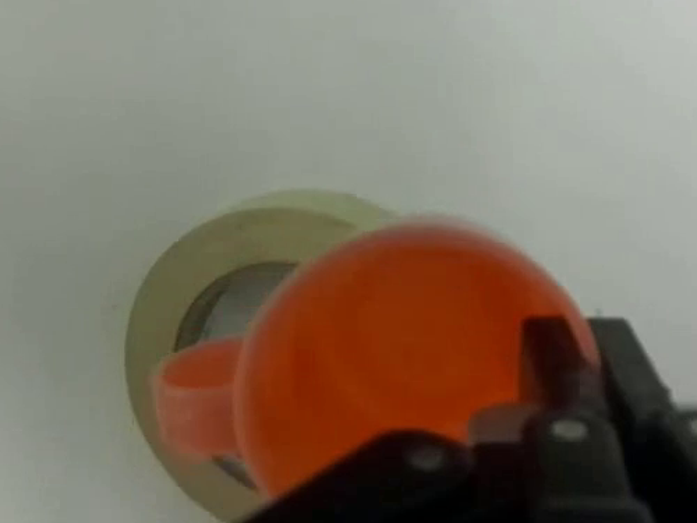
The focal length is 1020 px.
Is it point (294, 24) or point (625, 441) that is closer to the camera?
point (625, 441)

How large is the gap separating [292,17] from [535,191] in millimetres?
90

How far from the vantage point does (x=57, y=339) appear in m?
0.366

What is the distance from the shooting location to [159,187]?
0.339 meters

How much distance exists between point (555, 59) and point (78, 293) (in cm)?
18.1

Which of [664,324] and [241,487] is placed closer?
[664,324]

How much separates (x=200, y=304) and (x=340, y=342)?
14.2 centimetres

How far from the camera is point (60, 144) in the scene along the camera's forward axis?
34.6 centimetres

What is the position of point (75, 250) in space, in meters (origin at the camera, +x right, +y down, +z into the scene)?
(-0.093, -0.004, 0.355)

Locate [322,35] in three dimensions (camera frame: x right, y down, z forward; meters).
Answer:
(-0.008, -0.068, 0.308)

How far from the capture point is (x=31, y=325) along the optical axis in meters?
0.368

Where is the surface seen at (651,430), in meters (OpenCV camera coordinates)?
(0.039, 0.022, 0.130)

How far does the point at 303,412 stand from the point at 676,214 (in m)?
0.153

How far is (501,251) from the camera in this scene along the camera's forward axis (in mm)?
186

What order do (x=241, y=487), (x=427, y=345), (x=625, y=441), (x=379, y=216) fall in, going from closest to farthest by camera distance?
(x=625, y=441), (x=427, y=345), (x=379, y=216), (x=241, y=487)

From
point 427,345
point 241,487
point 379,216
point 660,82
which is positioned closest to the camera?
point 427,345

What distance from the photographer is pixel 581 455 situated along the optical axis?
0.397 feet

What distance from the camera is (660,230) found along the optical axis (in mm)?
294

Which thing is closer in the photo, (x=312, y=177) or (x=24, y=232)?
(x=312, y=177)

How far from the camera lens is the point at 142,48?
0.327m

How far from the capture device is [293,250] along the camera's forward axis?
30.4 centimetres

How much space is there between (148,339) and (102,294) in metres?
0.039

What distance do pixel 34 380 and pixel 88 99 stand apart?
10.6cm
